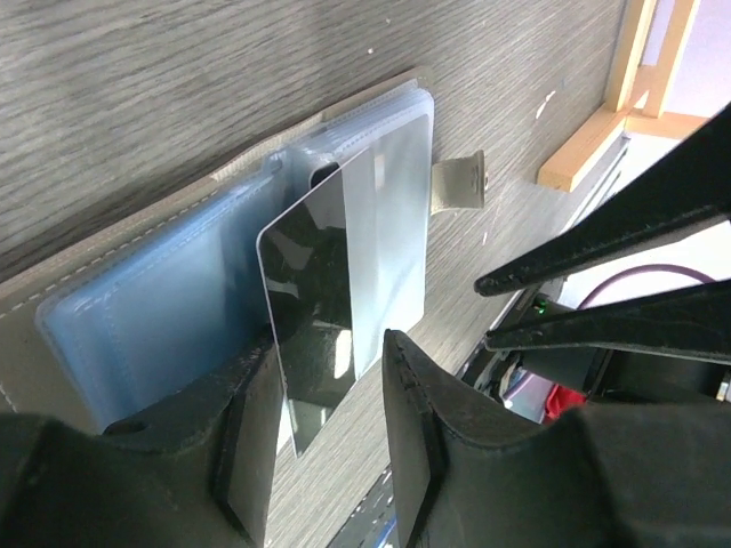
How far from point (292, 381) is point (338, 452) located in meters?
0.10

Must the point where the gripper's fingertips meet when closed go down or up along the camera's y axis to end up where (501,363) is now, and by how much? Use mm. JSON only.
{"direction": "down", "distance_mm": 52}

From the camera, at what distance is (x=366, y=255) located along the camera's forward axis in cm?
15.4

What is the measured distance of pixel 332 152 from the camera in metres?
0.13

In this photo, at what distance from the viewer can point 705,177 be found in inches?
4.24

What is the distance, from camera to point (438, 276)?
0.25 m

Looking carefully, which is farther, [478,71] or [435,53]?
[478,71]

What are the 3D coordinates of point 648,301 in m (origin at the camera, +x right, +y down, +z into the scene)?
(0.067, 0.007, 0.119)

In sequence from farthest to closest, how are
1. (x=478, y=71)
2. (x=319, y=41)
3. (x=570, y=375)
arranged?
(x=570, y=375) → (x=478, y=71) → (x=319, y=41)

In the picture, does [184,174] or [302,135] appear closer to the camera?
[184,174]

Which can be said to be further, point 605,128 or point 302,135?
point 605,128

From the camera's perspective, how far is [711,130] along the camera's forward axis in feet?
0.35

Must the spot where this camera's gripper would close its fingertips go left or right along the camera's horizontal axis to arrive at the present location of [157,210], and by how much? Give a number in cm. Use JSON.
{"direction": "left", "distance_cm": 3.5}

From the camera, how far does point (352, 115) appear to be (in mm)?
142

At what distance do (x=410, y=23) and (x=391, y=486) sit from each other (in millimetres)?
254

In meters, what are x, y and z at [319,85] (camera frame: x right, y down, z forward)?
(-0.013, -0.052, 0.136)

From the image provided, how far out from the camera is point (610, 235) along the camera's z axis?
0.410ft

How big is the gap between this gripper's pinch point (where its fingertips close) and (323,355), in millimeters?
7

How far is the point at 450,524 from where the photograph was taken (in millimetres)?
65

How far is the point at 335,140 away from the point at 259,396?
7.0 centimetres

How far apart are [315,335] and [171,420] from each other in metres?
0.07

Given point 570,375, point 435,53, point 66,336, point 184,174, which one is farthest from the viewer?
point 570,375

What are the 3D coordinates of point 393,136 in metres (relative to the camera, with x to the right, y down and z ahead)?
(0.008, -0.041, 0.148)

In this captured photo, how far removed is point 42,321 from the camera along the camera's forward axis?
9.3 centimetres

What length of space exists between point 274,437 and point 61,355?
0.181 ft

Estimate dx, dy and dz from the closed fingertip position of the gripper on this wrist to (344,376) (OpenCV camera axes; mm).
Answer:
(3, 16, 21)
